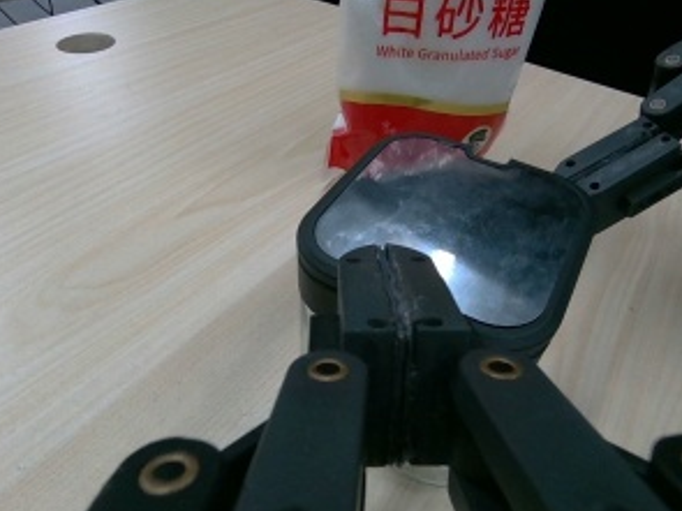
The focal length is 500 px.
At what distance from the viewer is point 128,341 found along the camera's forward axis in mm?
217

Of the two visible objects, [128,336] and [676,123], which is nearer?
[676,123]

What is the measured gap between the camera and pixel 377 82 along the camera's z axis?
0.248 m

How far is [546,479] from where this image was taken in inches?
2.02

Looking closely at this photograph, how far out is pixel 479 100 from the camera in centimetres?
25.8

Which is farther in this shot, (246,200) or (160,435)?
(246,200)

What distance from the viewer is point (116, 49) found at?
0.441 m

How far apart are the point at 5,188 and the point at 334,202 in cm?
24.3

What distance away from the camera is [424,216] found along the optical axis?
5.29 inches

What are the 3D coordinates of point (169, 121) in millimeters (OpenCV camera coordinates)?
(-121, -95, 353)

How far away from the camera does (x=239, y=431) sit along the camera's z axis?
7.49 inches

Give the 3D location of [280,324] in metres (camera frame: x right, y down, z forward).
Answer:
(-0.027, 0.031, 0.227)

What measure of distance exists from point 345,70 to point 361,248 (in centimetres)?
16.5

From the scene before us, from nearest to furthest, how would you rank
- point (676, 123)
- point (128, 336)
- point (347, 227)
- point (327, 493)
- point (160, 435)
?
1. point (327, 493)
2. point (347, 227)
3. point (676, 123)
4. point (160, 435)
5. point (128, 336)

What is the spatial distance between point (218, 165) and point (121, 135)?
3.04 inches

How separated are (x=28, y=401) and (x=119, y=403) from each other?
1.37 inches

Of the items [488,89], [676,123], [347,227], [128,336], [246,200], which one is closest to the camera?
[347,227]

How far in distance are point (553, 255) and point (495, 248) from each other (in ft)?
0.043

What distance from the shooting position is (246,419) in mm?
194

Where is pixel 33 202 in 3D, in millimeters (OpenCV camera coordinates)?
(-173, -30, 281)

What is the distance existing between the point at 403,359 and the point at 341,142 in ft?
0.715

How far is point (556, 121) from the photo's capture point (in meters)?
0.382

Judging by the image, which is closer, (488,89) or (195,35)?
(488,89)
